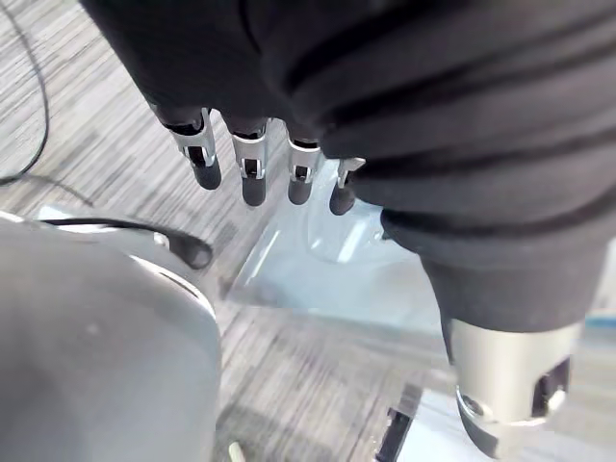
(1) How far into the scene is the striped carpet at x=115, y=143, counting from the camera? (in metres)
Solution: about 0.537 metres
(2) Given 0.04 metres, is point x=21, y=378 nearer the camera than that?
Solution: no
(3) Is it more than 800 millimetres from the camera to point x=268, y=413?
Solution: no
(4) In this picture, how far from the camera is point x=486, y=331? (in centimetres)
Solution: about 9.0 centimetres
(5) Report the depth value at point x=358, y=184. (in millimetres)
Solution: about 72 millimetres
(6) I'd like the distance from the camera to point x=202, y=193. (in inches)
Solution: about 23.4 inches
